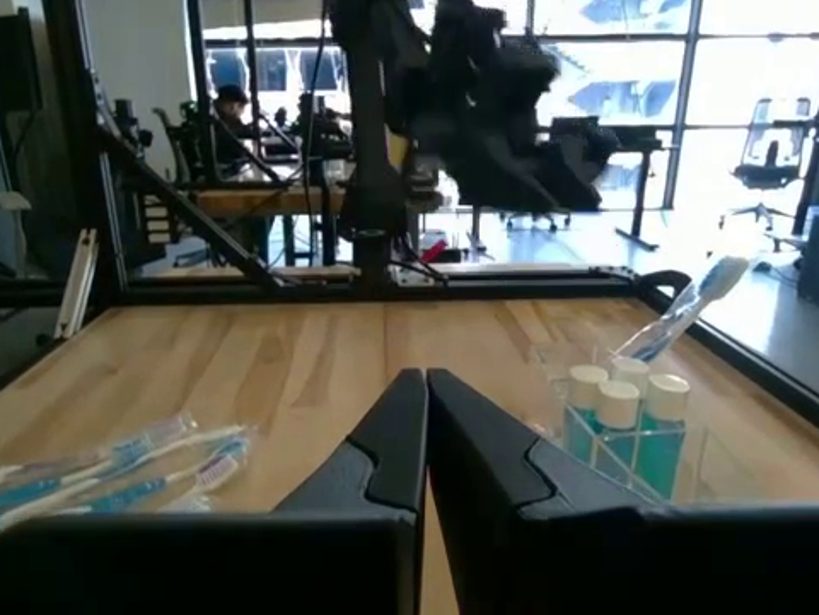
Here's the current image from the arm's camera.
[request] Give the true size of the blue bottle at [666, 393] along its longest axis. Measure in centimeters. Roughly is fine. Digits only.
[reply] 7
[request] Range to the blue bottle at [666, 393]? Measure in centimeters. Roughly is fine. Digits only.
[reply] 32
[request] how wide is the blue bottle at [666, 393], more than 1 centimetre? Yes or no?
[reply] Yes
